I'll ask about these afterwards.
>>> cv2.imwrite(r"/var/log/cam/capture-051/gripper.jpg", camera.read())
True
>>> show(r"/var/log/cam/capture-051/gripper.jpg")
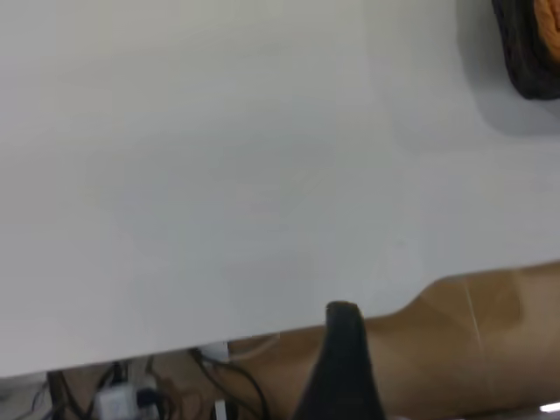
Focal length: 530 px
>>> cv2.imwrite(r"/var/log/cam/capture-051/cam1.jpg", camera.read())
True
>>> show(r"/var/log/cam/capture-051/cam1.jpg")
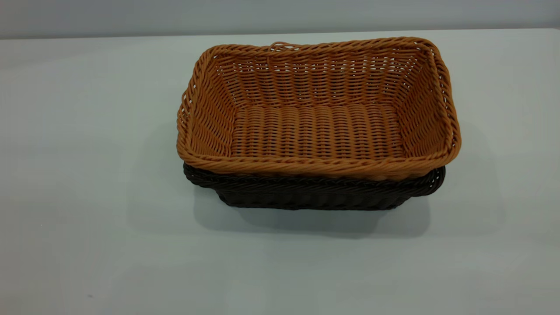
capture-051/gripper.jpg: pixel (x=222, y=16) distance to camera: 55.7 cm.
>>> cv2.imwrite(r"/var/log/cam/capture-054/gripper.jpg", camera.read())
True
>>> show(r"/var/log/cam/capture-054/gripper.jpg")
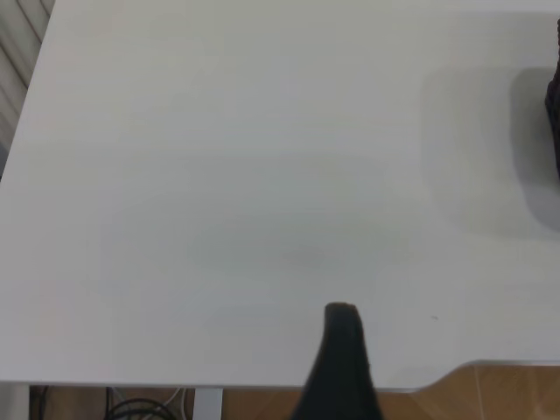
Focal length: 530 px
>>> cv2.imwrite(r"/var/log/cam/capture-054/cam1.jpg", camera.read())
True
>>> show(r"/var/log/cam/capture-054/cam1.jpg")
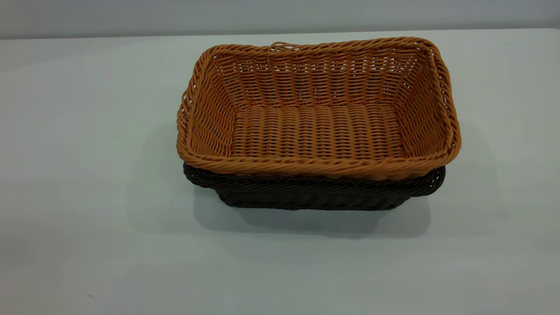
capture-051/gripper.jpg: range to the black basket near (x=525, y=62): 46.0 cm.
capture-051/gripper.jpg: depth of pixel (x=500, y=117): 52.5 cm.
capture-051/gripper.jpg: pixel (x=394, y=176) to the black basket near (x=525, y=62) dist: 14.7 cm.
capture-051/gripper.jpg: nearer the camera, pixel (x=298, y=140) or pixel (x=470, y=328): Pixel (x=298, y=140).
